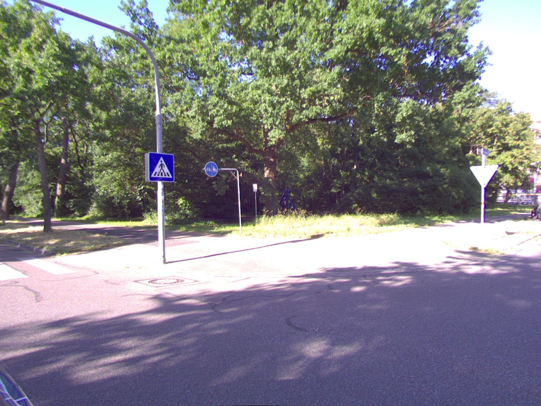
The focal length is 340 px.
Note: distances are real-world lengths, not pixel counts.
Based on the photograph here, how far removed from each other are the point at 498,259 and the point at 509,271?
208cm

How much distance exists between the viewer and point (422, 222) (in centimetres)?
2144

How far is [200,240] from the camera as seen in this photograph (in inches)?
547

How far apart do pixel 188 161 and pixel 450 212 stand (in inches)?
825

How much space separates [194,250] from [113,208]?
65.4 feet

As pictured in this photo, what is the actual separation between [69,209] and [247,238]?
3297cm

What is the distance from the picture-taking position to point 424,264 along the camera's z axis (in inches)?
349

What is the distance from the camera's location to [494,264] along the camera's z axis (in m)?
8.70

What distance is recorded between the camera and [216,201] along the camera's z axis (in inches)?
906

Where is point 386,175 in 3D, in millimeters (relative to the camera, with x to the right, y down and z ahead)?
(9831, -2304, 28885)

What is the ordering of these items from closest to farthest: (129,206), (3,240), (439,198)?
(3,240) → (439,198) → (129,206)

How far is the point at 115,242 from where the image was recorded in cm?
1329

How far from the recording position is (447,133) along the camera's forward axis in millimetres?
18764

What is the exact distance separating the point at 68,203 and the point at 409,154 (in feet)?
118

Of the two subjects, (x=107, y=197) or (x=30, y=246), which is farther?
(x=107, y=197)

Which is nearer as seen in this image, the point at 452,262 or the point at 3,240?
the point at 452,262

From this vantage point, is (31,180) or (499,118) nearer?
(31,180)

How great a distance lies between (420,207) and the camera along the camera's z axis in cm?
2696

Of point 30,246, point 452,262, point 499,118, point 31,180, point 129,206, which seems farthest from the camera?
point 499,118

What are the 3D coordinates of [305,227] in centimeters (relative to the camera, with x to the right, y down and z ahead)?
(181, 123, 1757)

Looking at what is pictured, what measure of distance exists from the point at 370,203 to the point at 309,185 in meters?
16.0

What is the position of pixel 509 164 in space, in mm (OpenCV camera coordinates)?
(24486, -3817, 35403)

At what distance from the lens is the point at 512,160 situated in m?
35.1
